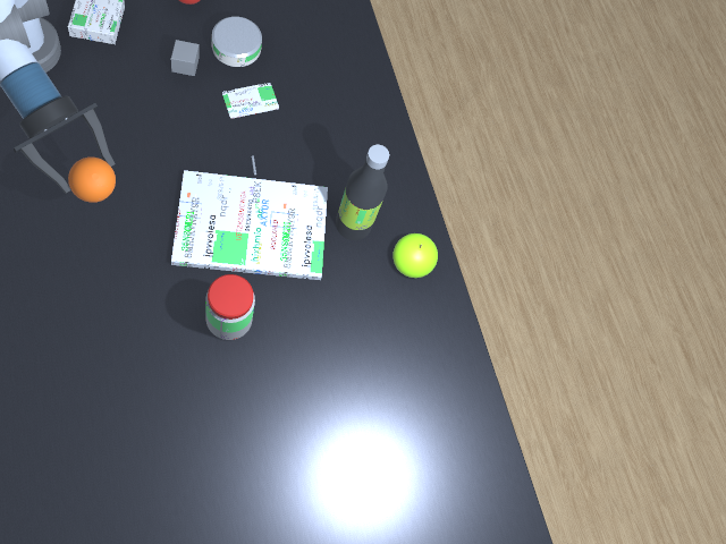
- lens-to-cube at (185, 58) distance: 4.7 feet
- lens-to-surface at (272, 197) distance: 4.6 feet
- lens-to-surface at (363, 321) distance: 4.5 feet
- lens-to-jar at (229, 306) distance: 4.0 feet
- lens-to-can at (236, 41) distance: 4.9 feet
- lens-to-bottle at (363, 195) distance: 4.2 feet
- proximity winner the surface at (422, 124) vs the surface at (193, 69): the surface at (193, 69)
